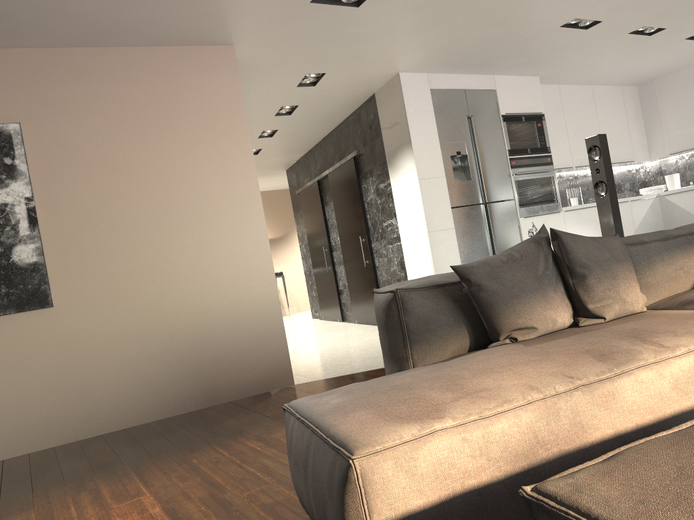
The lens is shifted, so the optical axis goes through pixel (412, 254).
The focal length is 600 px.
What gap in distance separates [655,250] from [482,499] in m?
1.69

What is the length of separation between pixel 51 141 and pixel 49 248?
0.68 meters

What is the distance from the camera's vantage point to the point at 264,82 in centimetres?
525

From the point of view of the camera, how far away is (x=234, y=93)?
4.30m

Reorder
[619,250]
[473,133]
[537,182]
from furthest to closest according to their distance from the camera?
[537,182] > [473,133] > [619,250]

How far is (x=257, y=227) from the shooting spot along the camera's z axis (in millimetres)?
4295

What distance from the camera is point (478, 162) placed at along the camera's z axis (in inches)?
241

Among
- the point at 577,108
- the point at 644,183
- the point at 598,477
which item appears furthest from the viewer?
the point at 644,183

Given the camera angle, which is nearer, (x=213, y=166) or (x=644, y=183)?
(x=213, y=166)

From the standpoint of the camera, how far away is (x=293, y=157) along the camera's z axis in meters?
8.89

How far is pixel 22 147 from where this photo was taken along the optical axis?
3.70 meters

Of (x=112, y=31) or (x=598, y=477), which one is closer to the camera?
(x=598, y=477)

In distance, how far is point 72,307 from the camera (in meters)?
3.78

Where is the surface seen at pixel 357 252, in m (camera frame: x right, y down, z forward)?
(-0.68, -0.01, 7.33)

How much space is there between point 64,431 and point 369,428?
315 cm

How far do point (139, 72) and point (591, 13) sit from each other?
11.6 feet

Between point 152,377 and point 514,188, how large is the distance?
398cm

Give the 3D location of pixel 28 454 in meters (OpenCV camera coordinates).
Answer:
(-2.32, 1.21, 3.60)

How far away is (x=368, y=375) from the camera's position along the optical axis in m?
4.19

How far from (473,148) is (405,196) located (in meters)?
0.88

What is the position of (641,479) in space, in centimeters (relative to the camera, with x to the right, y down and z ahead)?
(35, 34, 91)

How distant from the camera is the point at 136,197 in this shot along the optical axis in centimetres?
398

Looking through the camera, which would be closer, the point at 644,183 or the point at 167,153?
the point at 167,153
